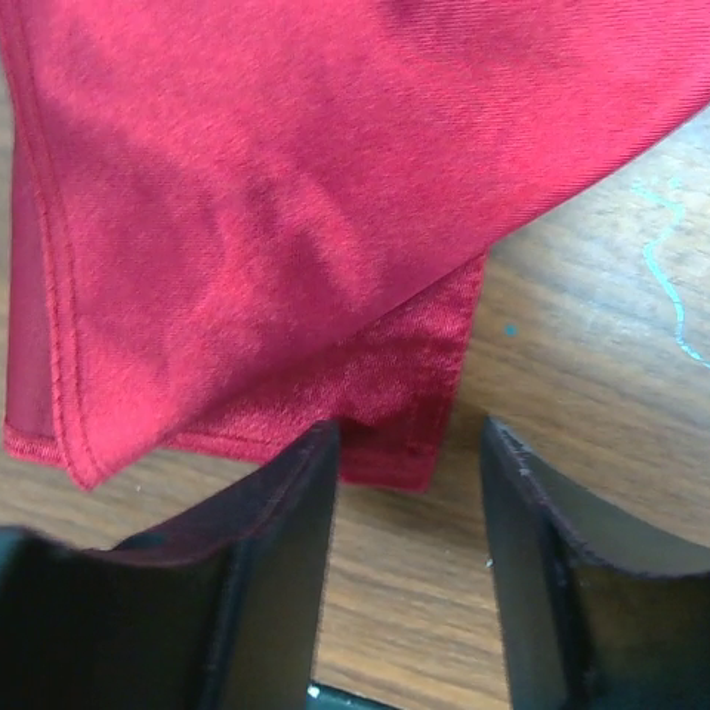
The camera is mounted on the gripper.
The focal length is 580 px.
how far do the fingers have to go forward to get to the shiny red cloth napkin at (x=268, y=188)
(Unit: cm) Number only.
2.7
Find the left/right offset of the shiny red cloth napkin relative to the tips of the gripper. (Unit: cm) Number only. Use signs: + is right.
-3.0
